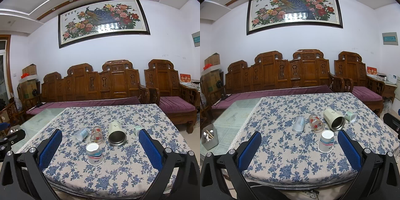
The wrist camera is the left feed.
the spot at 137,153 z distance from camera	356 mm
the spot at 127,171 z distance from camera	278 mm
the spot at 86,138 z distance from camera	521 mm
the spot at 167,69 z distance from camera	1304 mm
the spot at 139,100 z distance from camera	1341 mm
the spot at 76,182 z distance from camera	247 mm
